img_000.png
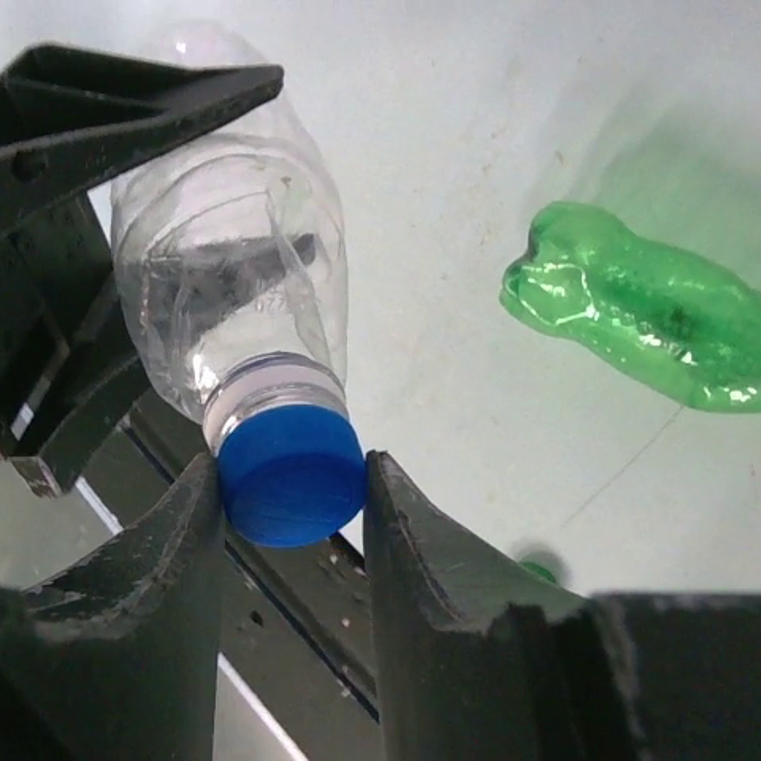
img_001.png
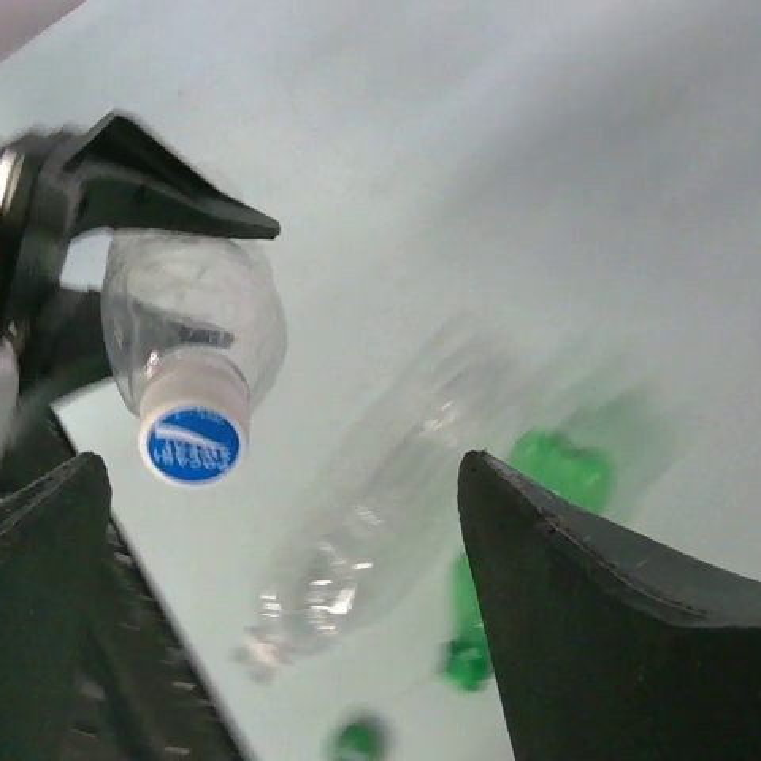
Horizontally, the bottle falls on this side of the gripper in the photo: left
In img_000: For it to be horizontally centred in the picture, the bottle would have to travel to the left.
